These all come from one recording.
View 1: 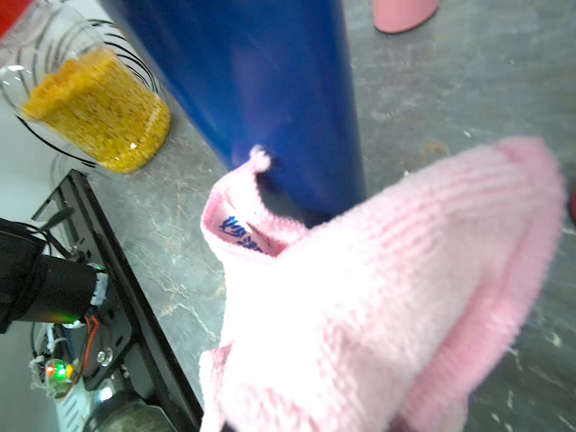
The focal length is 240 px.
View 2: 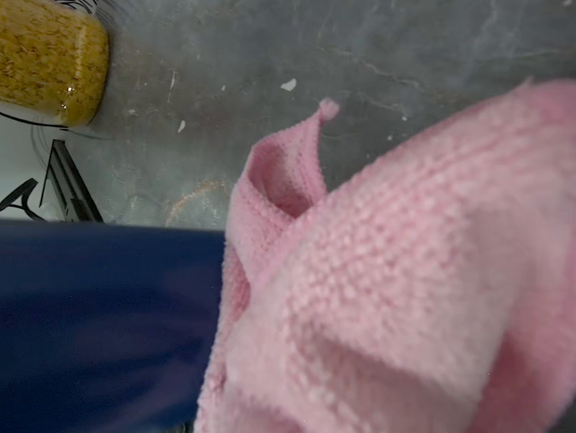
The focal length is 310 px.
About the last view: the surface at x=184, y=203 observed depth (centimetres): 23.6
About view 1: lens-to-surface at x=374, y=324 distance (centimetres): 4.4
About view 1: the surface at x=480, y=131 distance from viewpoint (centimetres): 19.2
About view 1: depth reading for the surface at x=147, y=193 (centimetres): 34.3
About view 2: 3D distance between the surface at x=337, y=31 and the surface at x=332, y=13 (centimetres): 1.0
